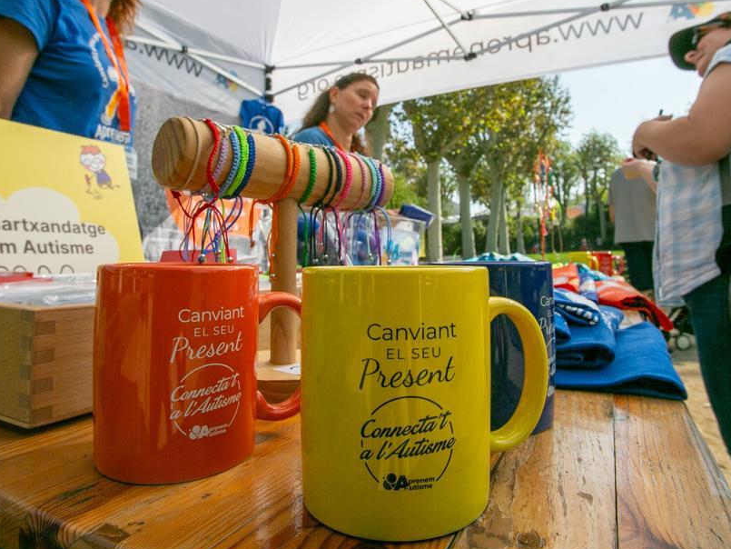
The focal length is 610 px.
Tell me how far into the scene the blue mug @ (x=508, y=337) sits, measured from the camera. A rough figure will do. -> about 0.32 m
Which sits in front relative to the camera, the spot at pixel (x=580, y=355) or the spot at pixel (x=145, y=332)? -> the spot at pixel (x=145, y=332)
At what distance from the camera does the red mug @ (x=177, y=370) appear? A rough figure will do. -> about 0.26 m
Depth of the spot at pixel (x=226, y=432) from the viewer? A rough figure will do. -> about 0.28 m
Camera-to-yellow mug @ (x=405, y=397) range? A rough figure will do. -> about 0.23 m
